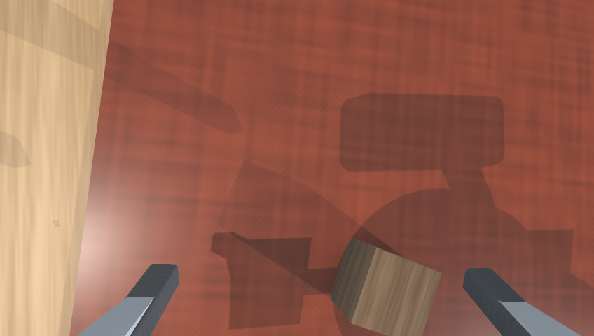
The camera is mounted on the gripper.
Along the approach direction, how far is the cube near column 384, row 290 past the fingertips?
10 mm.
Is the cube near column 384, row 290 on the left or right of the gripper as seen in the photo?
Hmm, right.
